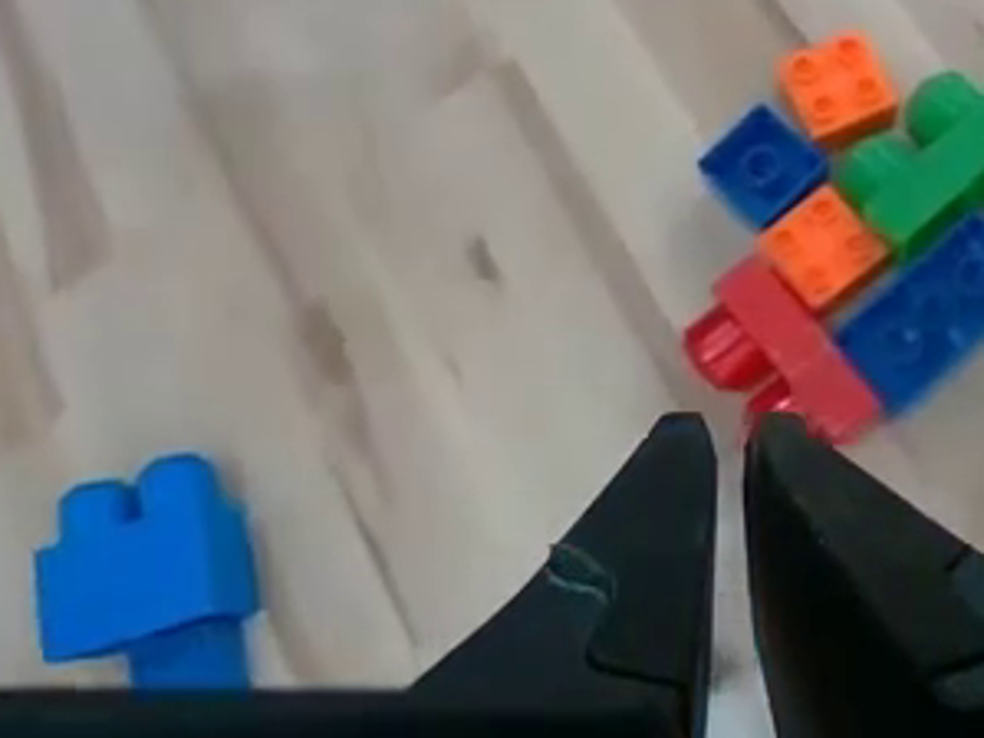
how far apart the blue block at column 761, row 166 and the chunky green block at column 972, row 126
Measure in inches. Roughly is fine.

They're about 3 inches apart.

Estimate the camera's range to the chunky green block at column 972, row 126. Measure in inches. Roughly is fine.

13 inches, roughly.

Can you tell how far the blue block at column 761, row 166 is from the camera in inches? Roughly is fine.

Its depth is about 14 inches.

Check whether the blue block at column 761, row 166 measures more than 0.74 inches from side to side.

Yes.

